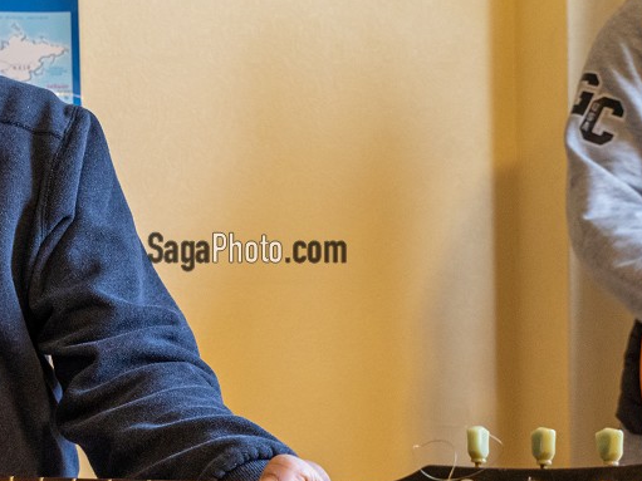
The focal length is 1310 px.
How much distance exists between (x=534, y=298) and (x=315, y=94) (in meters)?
0.63

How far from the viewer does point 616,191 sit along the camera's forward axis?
2.10 meters

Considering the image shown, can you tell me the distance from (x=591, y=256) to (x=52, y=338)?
938 millimetres

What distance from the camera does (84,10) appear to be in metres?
2.41

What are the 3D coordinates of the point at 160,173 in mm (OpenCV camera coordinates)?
(-307, -127, 2478)

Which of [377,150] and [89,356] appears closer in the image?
[89,356]

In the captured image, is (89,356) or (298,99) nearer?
(89,356)

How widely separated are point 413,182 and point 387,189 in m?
0.06

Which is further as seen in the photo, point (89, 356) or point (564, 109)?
point (564, 109)

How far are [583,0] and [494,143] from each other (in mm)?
347

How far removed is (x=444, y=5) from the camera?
2752mm

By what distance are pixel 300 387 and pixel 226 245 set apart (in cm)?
33

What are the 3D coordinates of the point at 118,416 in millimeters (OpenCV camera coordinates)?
(-222, 193, 1424)

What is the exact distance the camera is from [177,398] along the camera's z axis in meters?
1.44

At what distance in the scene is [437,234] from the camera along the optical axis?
9.04ft

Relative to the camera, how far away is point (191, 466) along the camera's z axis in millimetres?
1347

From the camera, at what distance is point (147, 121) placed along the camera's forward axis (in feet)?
8.08

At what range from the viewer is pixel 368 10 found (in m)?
2.68

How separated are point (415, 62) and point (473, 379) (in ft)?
2.23

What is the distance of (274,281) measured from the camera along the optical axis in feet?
8.52

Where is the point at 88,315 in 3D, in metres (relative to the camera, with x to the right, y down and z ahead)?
(-0.27, 0.09, 1.49)
